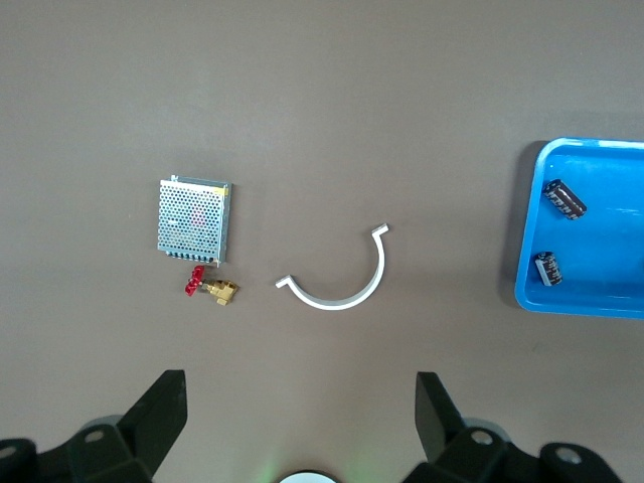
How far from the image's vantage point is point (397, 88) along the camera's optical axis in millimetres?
574

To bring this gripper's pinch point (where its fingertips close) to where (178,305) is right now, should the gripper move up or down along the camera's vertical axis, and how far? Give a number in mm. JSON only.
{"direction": "down", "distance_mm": 39}

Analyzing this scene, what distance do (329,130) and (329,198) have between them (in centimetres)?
10.4

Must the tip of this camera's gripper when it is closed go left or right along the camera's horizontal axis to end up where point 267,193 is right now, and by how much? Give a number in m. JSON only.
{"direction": "left", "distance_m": 0.081}

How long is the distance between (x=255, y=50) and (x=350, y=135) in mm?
187

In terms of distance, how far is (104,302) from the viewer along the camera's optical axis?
66.5 cm

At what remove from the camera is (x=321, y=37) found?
22.24 inches

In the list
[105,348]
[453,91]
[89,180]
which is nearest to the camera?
[453,91]

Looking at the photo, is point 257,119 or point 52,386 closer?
point 257,119

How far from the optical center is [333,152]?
1.961ft

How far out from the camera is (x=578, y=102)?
566mm

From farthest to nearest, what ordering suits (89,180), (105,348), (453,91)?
1. (105,348)
2. (89,180)
3. (453,91)

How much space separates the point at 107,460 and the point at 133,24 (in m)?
0.654

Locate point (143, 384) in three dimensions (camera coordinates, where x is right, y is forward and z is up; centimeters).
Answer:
(-32.6, 69.4, -24.9)

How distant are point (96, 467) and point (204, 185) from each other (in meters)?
0.529

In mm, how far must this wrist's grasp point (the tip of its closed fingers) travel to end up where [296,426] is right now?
595

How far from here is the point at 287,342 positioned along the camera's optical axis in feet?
2.182

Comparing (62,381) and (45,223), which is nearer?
(45,223)

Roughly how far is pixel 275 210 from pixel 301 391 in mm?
320

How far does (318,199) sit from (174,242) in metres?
0.233

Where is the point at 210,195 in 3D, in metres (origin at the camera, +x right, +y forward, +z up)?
(-0.171, 0.583, 0.075)

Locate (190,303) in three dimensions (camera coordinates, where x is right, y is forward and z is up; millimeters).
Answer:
(-228, 659, -97)

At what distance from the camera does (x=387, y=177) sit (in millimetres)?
601

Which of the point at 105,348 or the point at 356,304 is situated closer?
the point at 356,304

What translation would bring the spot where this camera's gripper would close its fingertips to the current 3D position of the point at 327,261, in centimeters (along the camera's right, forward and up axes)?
(1.4, 46.9, 3.7)

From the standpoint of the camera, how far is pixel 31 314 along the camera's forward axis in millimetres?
675

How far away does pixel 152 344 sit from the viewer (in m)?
0.677
